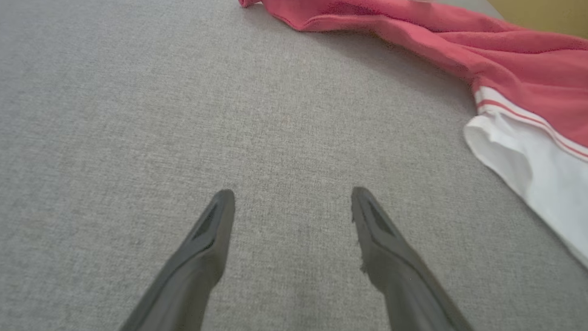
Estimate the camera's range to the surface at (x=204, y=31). 23.7 cm.
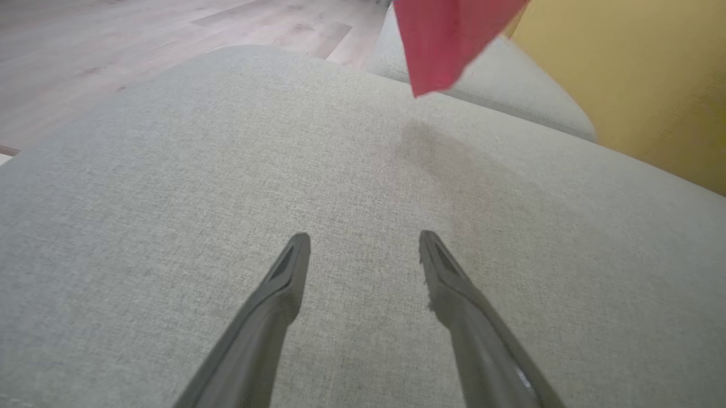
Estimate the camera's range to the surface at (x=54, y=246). 14.4 cm.
